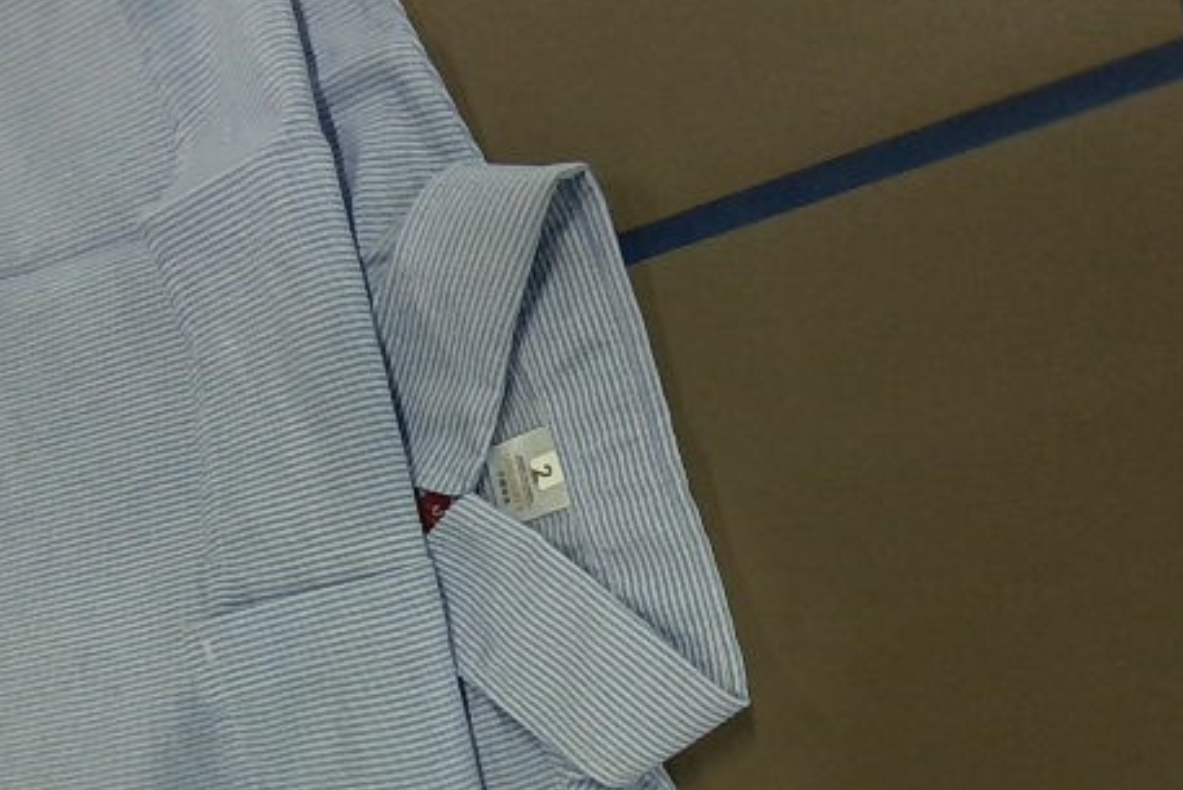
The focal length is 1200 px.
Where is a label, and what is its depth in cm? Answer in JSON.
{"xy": [526, 470], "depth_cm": 34.6}
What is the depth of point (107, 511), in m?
0.405
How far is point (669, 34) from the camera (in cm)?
33.9
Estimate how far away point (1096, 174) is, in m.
0.304
